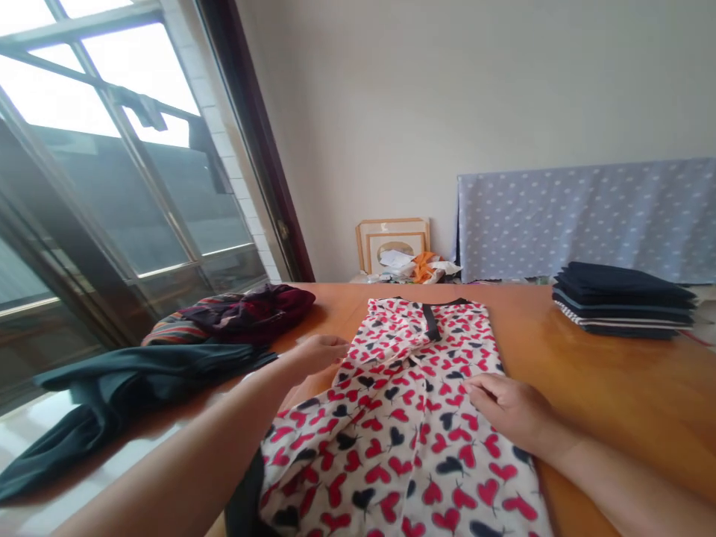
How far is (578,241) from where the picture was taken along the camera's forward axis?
1.07 meters

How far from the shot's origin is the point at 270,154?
1.31 metres

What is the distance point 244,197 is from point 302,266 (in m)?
0.60

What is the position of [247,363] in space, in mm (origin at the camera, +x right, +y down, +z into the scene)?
(-225, 262, 524)

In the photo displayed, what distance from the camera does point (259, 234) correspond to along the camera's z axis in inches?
62.47

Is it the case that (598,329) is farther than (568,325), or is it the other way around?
(568,325)

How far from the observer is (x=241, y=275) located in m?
2.09

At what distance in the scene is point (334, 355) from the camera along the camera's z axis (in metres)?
0.40

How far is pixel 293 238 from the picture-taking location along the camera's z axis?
150.3 cm

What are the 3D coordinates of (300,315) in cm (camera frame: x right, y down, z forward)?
(-15.0, 16.9, 65.7)

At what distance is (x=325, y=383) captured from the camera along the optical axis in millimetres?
429

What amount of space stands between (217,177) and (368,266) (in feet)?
5.91

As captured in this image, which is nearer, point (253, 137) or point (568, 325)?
point (568, 325)

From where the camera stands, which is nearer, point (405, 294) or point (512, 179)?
point (405, 294)

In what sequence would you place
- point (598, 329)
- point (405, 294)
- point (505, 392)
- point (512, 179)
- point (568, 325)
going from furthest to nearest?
point (512, 179), point (405, 294), point (568, 325), point (598, 329), point (505, 392)

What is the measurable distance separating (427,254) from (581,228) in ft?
2.59

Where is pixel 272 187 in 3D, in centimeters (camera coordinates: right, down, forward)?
(-43.7, -56.4, 136.3)

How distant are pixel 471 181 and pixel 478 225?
282mm

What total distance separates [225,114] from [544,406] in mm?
1657

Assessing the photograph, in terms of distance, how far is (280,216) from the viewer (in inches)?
56.30

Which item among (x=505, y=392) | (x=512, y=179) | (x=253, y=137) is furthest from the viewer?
(x=253, y=137)

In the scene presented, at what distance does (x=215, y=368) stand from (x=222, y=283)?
1.53 metres

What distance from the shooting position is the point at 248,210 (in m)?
1.51
